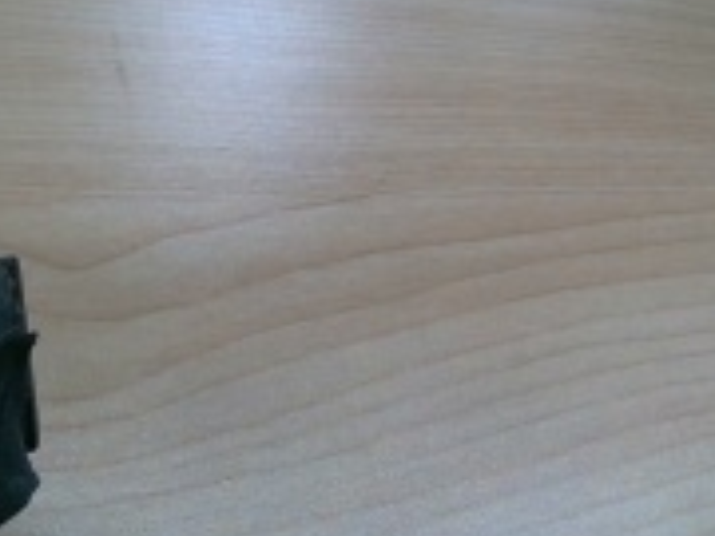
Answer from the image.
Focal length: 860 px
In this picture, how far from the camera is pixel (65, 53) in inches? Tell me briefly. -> Around 6.9 in.
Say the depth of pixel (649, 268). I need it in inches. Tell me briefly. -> About 7.1 in.
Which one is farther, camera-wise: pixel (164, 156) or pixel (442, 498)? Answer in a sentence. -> It's pixel (164, 156).
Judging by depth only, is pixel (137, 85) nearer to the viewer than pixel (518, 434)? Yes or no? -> No
